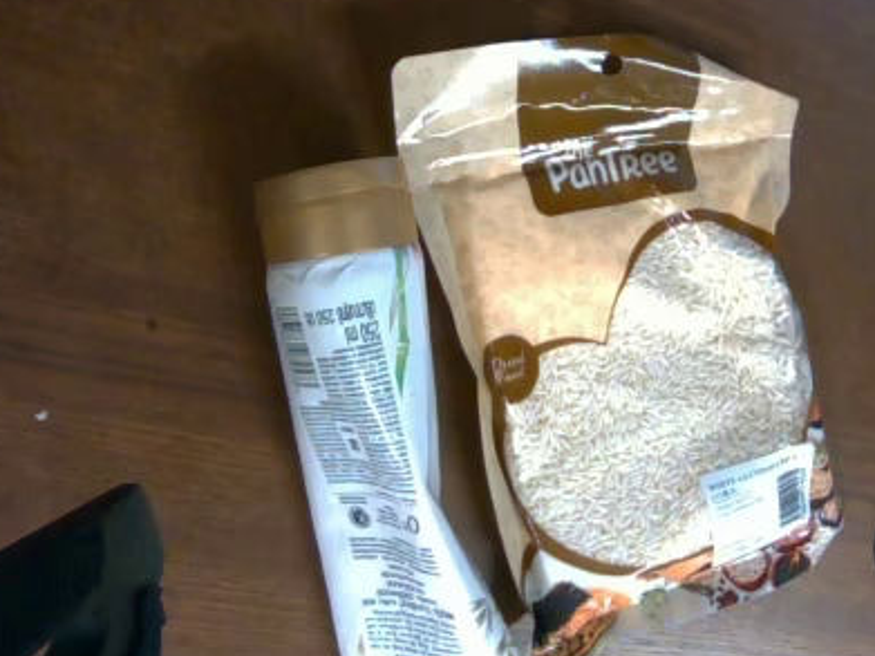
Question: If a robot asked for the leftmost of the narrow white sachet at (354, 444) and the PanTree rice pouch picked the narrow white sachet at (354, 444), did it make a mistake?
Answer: no

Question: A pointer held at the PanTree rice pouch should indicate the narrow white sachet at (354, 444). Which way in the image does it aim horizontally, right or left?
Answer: left

